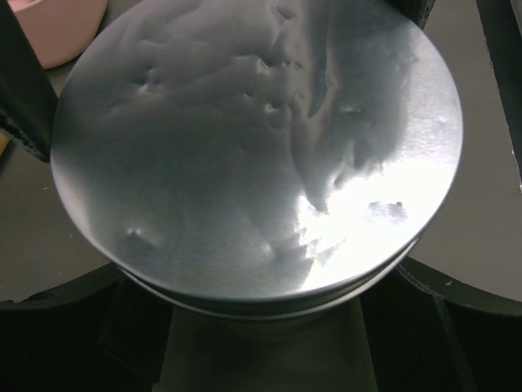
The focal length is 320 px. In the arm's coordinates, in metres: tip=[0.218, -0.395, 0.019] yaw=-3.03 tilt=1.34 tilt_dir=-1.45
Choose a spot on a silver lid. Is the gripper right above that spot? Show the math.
Silver lid: at (254, 150)
Spot straight below the gripper: (267, 237)
Offset right in the picture ≈ 0.003 m
Offset up in the picture ≈ -0.014 m, after correcting for the viewing angle (in raw pixels, the point is above the landing spot)
Picture right, in the arm's axes = (cos(yaw), sin(yaw)) = (cos(-3.03), sin(-3.03)) = (-0.994, -0.111)
Picture up, in the arm's axes = (-sin(yaw), cos(yaw)) = (0.111, -0.994)
Move = offset right * picture right + offset up * picture up = 0.003 * (-0.994, -0.111) + (-0.014) * (0.111, -0.994) = (-0.005, 0.014) m
New position = tip + move = (0.218, -0.395) + (-0.005, 0.014) = (0.213, -0.381) m
Length of the move = sqrt((-0.005)^2 + 0.014^2) = 0.015 m
Lined up (within 0.02 m)? 0.015 < 0.02, so yes
